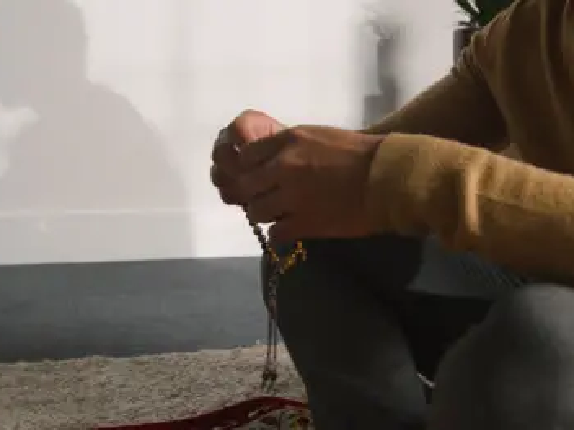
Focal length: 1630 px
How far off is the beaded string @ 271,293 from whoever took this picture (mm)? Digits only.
1290
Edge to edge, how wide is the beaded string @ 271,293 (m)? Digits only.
0.008
